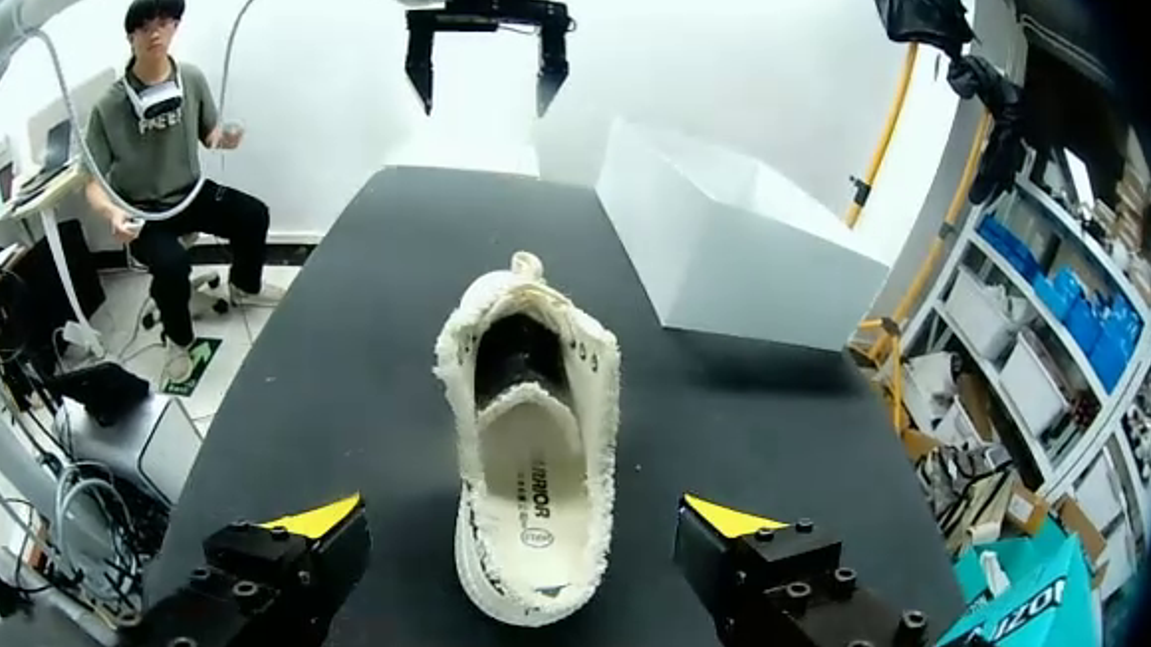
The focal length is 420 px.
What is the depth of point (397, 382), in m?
0.301
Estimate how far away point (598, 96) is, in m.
1.263
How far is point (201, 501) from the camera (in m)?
0.197
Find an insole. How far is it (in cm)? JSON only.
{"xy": [534, 511], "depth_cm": 20.9}
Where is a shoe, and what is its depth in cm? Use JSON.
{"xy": [526, 364], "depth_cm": 24.0}
